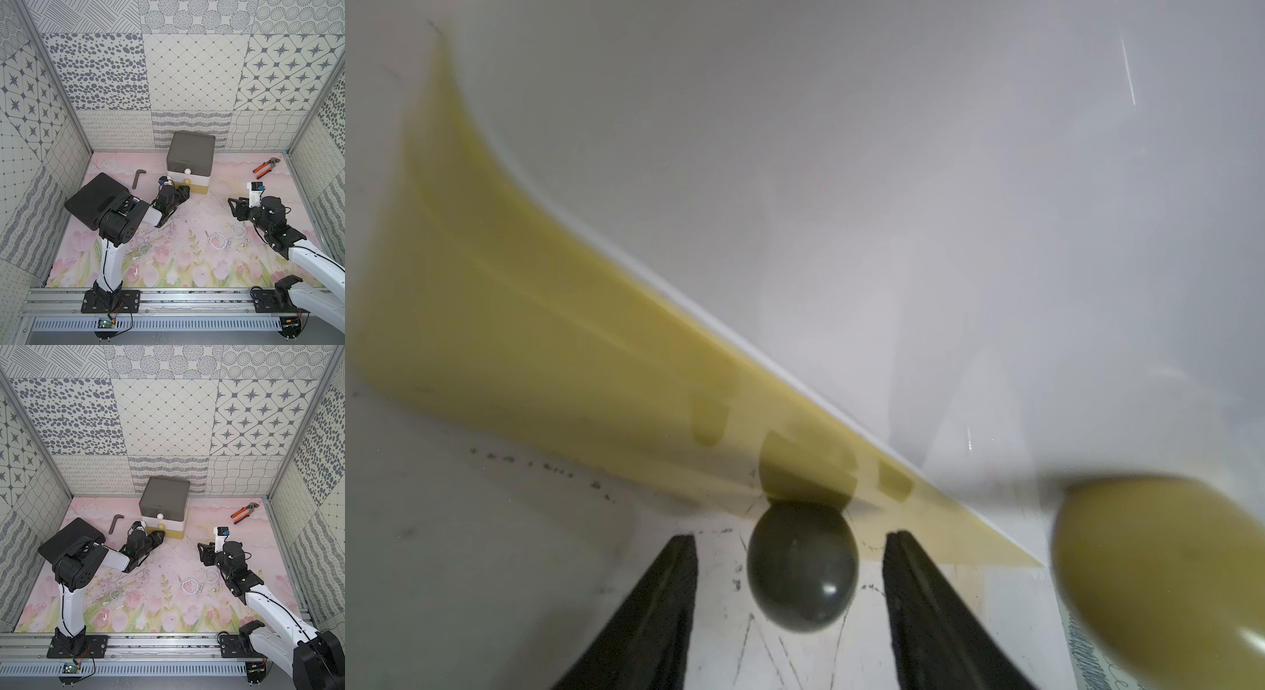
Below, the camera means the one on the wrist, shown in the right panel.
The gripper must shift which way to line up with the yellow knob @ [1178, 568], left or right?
right

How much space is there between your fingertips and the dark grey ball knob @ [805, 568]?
0.9 cm

